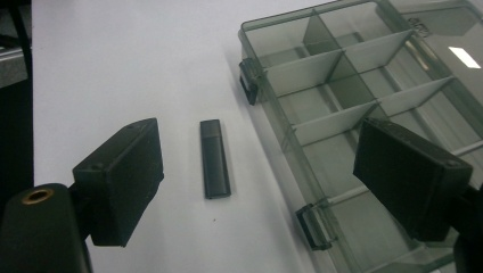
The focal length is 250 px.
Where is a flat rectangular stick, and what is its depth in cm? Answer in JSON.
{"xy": [214, 166], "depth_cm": 17.8}
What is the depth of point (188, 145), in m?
0.19
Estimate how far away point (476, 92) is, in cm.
21.5
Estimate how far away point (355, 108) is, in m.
0.16
